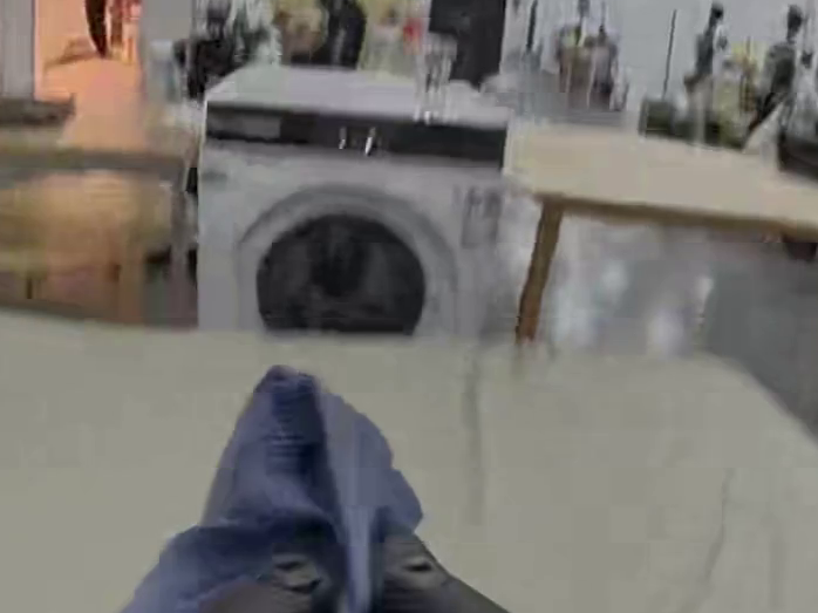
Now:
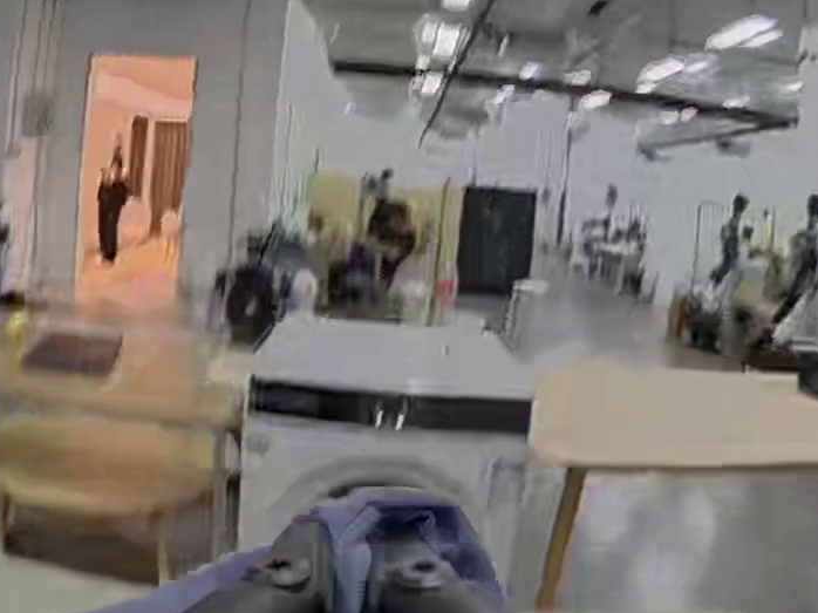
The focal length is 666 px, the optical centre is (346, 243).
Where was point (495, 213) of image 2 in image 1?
[464, 16]
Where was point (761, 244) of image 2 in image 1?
[735, 55]
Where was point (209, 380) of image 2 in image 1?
[165, 122]
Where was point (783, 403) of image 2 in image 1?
[761, 182]
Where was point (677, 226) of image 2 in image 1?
[651, 37]
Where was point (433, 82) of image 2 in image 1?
out of view
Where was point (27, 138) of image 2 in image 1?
out of view
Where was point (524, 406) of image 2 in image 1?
[498, 136]
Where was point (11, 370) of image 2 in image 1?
out of view
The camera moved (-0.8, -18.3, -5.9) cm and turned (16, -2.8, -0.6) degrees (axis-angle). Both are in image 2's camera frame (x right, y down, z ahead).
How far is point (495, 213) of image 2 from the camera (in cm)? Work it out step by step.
Same point in image 1: (464, 16)
Lens distortion: too large to triangulate
Depth ≈ 693.6 cm
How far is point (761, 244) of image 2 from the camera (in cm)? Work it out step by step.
Same point in image 1: (735, 55)
Lens distortion: too large to triangulate
Depth ≈ 572.2 cm
